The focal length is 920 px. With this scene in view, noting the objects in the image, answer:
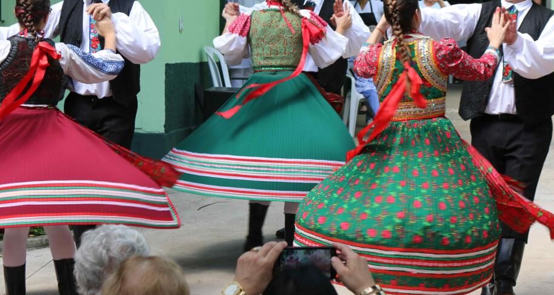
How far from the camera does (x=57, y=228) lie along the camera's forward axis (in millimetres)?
4370

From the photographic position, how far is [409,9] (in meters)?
3.85

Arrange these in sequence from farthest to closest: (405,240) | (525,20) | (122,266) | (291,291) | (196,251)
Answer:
(196,251) > (525,20) > (405,240) > (122,266) > (291,291)

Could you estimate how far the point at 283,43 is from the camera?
207 inches

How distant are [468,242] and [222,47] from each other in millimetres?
2327

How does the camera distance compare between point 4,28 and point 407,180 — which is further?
point 4,28

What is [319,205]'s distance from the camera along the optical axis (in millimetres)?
3746

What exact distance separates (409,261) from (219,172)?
5.83 ft

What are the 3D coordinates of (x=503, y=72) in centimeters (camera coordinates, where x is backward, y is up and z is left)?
(-453, 37, -112)

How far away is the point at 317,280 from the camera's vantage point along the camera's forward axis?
1941 mm

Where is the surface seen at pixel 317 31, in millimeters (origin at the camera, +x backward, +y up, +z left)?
(-5315, 669, -231)

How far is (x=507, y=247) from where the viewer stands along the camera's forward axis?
4561mm

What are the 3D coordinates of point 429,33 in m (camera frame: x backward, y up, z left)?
(-4.60, 0.57, -0.76)

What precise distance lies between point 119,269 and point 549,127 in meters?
2.91

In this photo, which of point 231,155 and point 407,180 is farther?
point 231,155

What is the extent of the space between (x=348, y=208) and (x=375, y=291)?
4.56 feet

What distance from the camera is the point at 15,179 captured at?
4.06 metres

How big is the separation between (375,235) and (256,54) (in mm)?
2055

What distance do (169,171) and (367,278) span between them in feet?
8.40

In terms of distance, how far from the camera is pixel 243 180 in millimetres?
5029

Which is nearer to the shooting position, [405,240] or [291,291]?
[291,291]

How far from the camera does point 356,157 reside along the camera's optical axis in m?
3.89

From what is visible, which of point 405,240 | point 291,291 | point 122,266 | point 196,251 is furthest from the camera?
point 196,251
